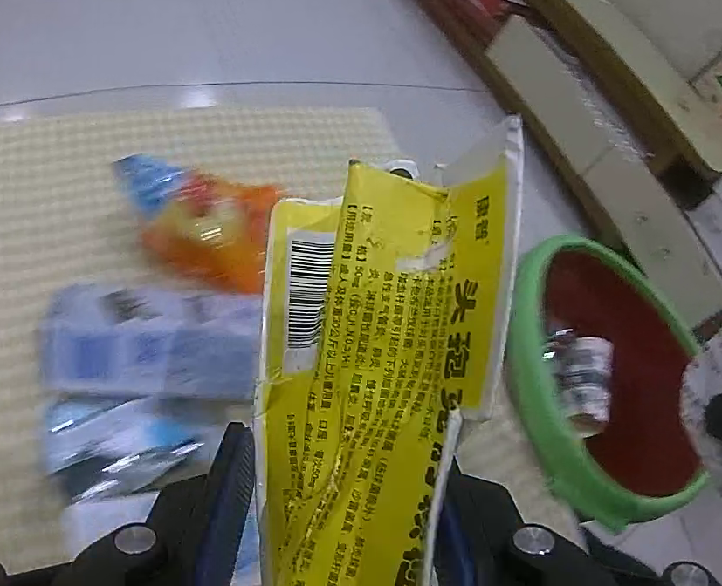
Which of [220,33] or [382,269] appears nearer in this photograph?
[382,269]

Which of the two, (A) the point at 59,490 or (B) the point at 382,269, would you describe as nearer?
(B) the point at 382,269

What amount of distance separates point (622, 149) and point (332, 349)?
1.295 metres

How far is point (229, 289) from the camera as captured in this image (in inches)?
12.14

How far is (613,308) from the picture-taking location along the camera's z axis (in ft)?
1.628

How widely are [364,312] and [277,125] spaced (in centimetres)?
34.9

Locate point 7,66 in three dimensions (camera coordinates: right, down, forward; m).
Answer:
(-0.753, -0.498, 0.897)

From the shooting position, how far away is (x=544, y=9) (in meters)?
1.250

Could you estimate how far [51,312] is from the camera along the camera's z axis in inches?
8.79

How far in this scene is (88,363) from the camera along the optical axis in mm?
224

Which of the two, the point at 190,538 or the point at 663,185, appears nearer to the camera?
the point at 190,538

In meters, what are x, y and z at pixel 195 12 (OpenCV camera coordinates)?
(-0.418, -0.731, 1.207)

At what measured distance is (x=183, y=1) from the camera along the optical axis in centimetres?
122.3

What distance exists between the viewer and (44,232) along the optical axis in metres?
0.291

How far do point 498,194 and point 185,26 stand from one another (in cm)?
133.1

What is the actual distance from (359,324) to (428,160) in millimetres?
1166

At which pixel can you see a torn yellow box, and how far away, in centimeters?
(379, 419), 9.6 centimeters

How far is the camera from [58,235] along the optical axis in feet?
0.965
